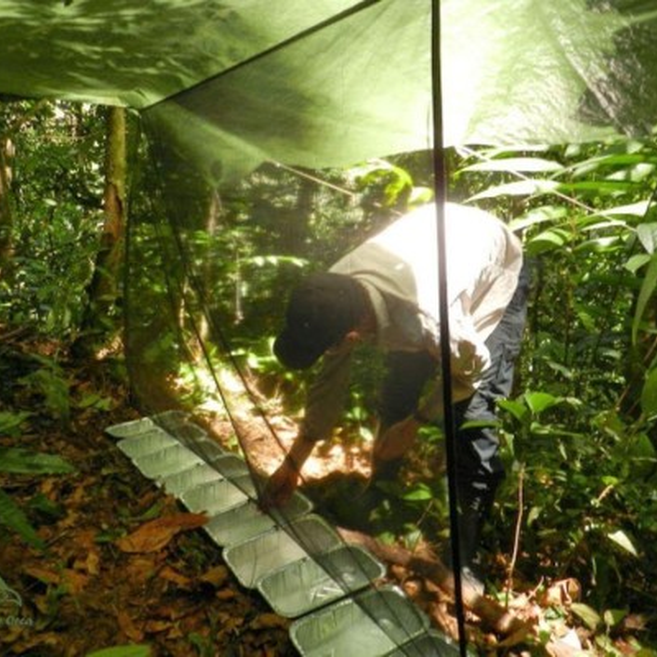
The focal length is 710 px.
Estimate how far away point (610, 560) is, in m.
3.020
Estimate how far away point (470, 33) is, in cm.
176.1
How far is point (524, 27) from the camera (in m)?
1.679
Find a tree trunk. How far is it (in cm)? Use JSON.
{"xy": [109, 238], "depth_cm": 460.5}
